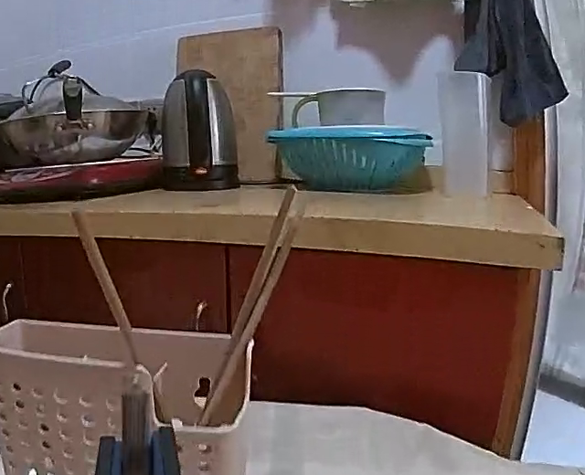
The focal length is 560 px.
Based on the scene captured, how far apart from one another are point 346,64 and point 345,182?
13.57 inches

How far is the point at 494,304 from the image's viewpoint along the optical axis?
0.608m

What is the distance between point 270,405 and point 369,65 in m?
0.804

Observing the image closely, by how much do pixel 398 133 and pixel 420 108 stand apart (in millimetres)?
267

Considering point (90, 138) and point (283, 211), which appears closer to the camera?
point (283, 211)

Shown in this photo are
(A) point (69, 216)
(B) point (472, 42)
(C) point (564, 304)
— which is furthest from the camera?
(C) point (564, 304)

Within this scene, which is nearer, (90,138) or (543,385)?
(90,138)

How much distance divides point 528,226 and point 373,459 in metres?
0.317

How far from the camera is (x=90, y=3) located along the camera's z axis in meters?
1.328

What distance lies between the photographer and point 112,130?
3.369 ft

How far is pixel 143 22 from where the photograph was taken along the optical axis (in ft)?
4.238

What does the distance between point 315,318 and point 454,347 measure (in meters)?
0.173

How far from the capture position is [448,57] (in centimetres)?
110.3

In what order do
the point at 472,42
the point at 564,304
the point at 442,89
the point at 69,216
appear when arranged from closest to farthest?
the point at 69,216, the point at 442,89, the point at 472,42, the point at 564,304

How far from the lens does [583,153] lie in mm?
1213

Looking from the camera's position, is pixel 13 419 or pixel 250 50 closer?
pixel 13 419

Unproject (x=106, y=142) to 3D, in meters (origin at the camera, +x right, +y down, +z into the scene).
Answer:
(-0.348, -0.187, 1.026)

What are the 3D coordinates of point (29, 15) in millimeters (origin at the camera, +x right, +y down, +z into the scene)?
(-700, -665, 1392)

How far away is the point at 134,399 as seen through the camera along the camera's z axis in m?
0.107

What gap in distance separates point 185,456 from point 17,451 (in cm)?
13.2

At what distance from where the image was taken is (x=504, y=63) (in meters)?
0.977

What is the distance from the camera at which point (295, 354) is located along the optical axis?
0.693m

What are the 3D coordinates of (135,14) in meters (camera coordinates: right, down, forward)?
(-0.358, -0.571, 1.296)
